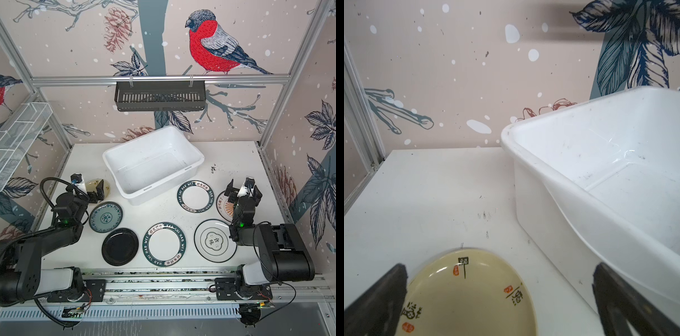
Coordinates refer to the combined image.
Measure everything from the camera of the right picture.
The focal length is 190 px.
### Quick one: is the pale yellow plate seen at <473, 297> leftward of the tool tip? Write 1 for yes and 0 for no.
1

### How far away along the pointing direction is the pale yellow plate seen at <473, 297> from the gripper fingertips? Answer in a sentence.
Ignoring sideways offset, the pale yellow plate seen at <473, 297> is ahead of the fingertips along the gripper's pointing direction by 70 mm.

